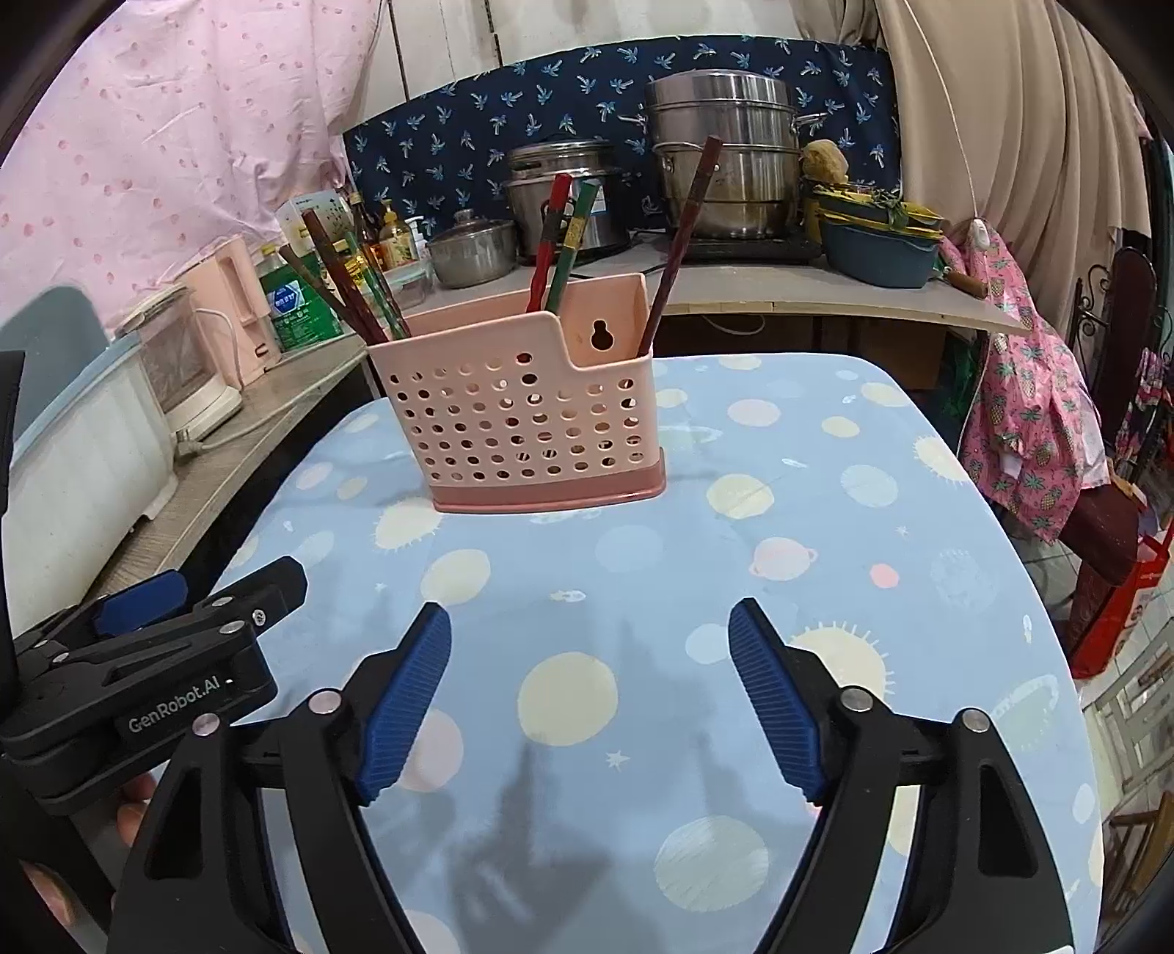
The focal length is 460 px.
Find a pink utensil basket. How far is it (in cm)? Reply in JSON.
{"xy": [519, 412], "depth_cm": 28.3}
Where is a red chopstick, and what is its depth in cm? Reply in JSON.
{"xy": [552, 227], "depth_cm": 20.8}
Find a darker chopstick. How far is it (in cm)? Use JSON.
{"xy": [706, 164], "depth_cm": 17.7}
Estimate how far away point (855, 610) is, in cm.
22.1
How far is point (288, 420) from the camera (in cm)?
43.2
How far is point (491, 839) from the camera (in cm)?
16.2
